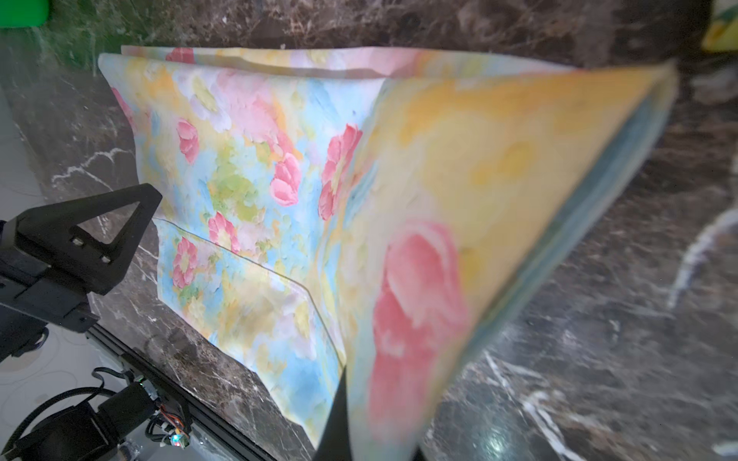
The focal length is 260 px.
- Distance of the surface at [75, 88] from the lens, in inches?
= 11.9
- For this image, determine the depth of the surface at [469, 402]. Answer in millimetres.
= 172
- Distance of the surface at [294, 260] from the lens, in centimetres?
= 20.1
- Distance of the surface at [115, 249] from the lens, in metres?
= 0.217
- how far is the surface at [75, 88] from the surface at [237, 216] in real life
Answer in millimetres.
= 288
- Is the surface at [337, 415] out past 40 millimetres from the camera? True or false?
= True
